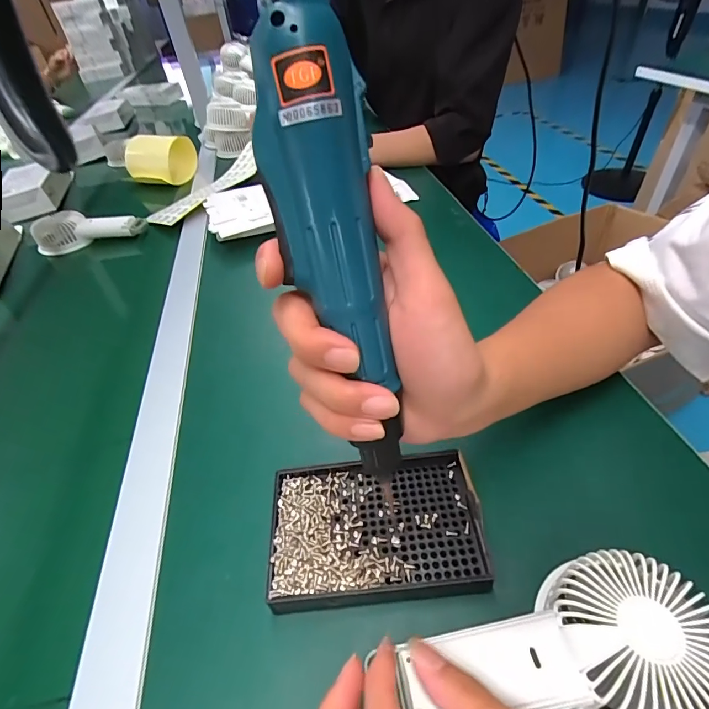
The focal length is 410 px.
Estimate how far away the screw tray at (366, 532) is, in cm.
27.9
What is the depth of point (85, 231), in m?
0.653
